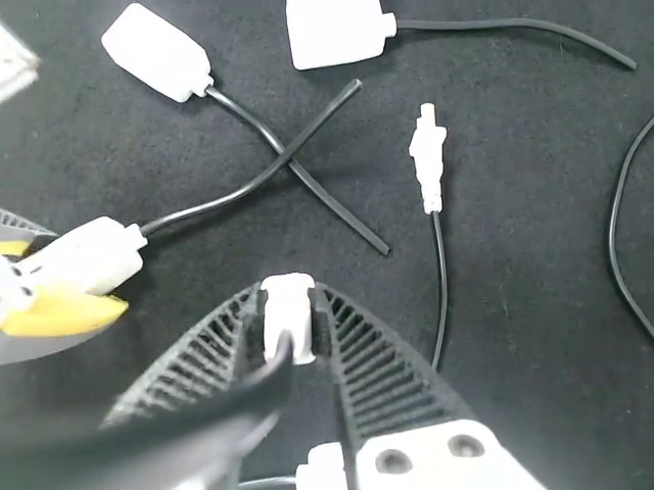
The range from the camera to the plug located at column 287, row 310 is 123mm.
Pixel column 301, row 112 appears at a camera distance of 247mm.
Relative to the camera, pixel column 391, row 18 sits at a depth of 243mm.
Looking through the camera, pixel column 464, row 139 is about 237mm away.
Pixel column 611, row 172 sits 228mm from the camera.
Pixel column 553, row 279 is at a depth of 217mm.
